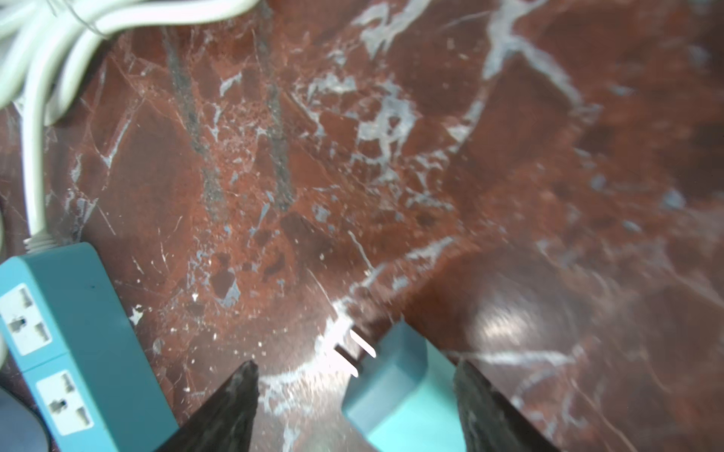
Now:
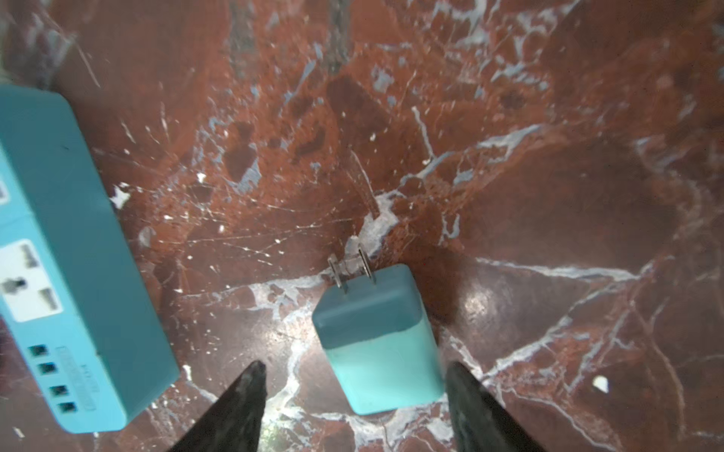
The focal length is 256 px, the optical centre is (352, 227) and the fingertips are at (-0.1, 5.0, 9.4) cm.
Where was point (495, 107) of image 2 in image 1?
[414, 226]
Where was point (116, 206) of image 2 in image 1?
[134, 323]
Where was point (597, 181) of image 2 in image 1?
[513, 279]
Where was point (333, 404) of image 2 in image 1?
out of view
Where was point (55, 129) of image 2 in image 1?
[85, 273]
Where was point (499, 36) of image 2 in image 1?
[405, 173]
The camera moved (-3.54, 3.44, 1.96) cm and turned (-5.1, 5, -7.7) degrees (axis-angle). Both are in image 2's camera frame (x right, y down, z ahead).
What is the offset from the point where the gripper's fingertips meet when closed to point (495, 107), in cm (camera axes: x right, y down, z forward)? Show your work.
Same point in image 1: (414, 226)
Lens distortion: small
Without the rotation = (414, 226) rotated by (5.1, -5, 7.7) degrees = (392, 210)
Shift in x = 392 − 495 = -103 px
Pixels from centre = 392 − 352 = 40 px
Depth = (focal length × move right − pixels from centre × move ahead) ÷ shift = (256 × (-3.54) − 40 × 1.96) ÷ (-103) = (-906.24 − 78.4) ÷ (-103) = -984.64 ÷ (-103) = 9.6 cm
Right of the camera ≈ 5.4 cm
Down from the camera ≈ -4.2 cm
From the fingertips = (right, down, depth) − fingertips = (5.4, -4.2, 9.6) − (-0.1, 5.0, 9.4) = (5.5, -9.2, 0.2) cm
Between the fingers? no
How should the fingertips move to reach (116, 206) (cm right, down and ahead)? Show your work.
Same point in image 1: (134, 323)
Lens distortion: small, but non-square pixels can throw off triangulation
Depth by eye ≈ 13.6 cm
Right of the camera = (x − centre x) × depth ÷ focal length = (116 − 352) × 13.6 ÷ 256 = -12.5 cm
Down from the camera = (y − centre y) × depth ÷ focal length = (206 − 227) × 13.6 ÷ 256 = -1.1 cm
From the fingertips = (right, down, depth) − fingertips = (-12.5, -1.1, 13.6) − (-0.1, 5.0, 9.4) = (-12.4, -6.1, 4.2) cm
Between the fingers? no
